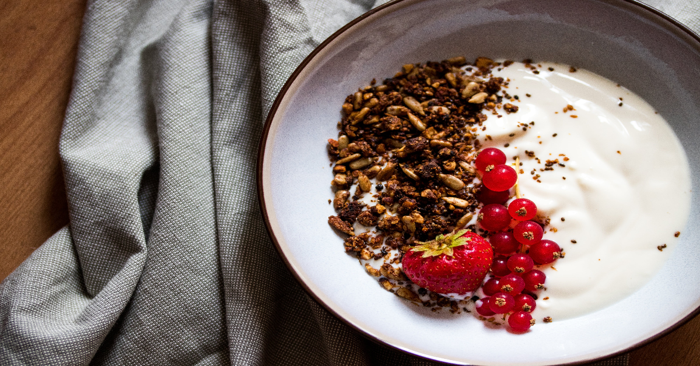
Measured from the camera, the strawberry green calyx at 442,244 is 21.4 cm away.
Along its longest axis, the red currant cluster at 510,244 measures 6.5 cm.
Based on the photo, the length of the red strawberry at 449,262 is estimated at 3.1 cm.
Taking its longest dimension, the strawberry green calyx at 442,244 measures about 2.0 cm.
Looking through the camera, the red strawberry at 449,262 is about 21.0 cm away.
